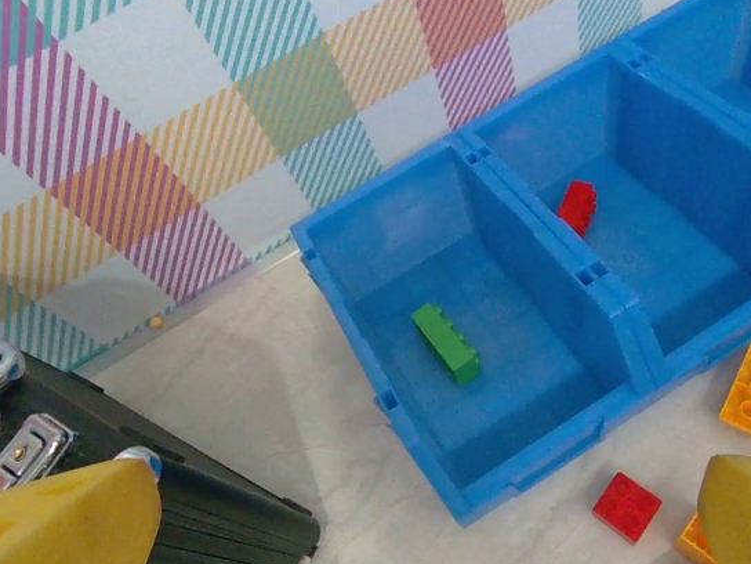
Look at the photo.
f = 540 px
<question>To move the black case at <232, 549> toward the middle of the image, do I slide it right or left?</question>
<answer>right</answer>
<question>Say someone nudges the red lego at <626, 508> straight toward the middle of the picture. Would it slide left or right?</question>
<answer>left</answer>
